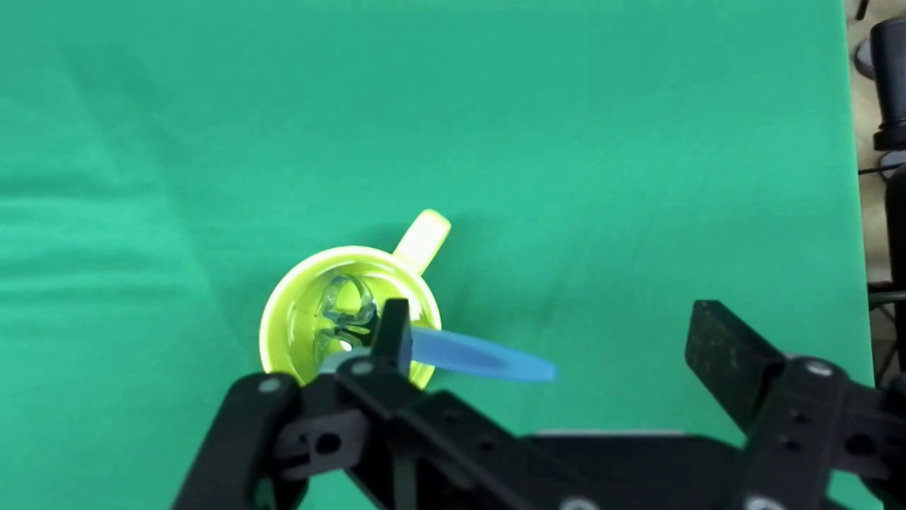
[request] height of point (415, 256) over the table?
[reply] 8.3 cm
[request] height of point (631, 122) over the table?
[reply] 0.0 cm
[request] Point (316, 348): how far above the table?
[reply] 4.0 cm
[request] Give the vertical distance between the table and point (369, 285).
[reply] 3.8 cm
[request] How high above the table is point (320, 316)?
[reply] 3.1 cm
